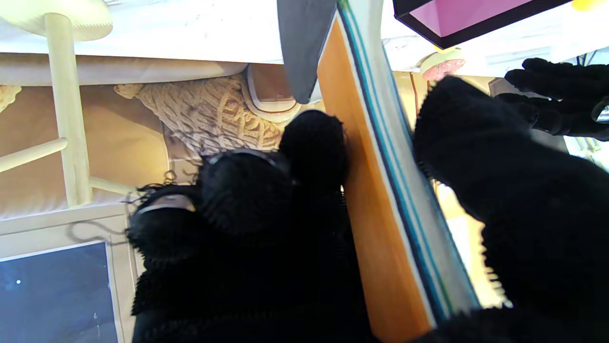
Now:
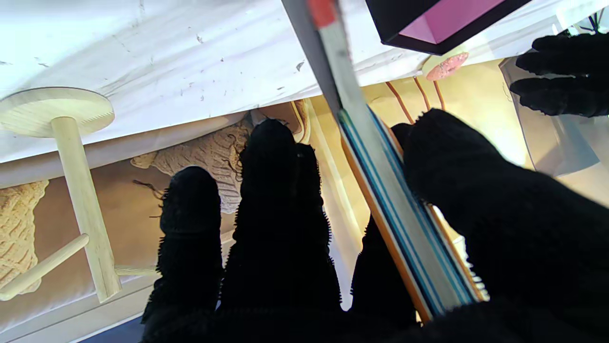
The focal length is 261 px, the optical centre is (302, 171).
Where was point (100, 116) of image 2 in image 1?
[97, 24]
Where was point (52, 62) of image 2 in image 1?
out of view
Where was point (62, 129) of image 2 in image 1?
[55, 27]
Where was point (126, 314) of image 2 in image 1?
[85, 238]
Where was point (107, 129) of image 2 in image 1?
[99, 41]
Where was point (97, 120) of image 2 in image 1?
[93, 28]
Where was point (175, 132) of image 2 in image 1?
[168, 68]
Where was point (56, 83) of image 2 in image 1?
out of view
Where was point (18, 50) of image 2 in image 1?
out of view
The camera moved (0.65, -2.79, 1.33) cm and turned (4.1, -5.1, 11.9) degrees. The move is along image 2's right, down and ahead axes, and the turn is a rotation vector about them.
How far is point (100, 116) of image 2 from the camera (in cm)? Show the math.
In image 1: (97, 24)
Lens distortion: small
With the camera's turn undone = (97, 24) rotated by (-4.1, 5.1, -11.9) degrees = (116, 94)
Parallax in y = 94 − 116 = -22 px
Pixels from centre = 94 − 171 = -77 px
Depth = (focal length × move down − pixels from centre × move ahead) ÷ parallax = (261 × (-2.79) − (-77) × 1.33) ÷ (-22) = (-728.19 − (-102.41)) ÷ (-22) = -625.78 ÷ (-22) = 28.4 cm
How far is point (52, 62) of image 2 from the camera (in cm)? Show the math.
In image 1: out of view, so can't triangulate
Estimated depth ≈ 20.2 cm
